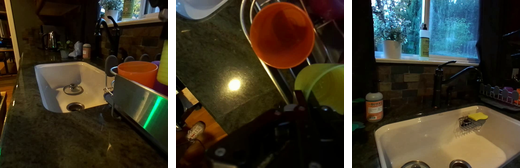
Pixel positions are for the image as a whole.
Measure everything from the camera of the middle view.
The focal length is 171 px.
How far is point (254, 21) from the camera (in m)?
0.193
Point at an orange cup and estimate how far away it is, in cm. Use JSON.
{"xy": [281, 35], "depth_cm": 26.6}
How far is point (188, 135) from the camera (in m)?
1.610
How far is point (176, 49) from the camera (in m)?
0.368
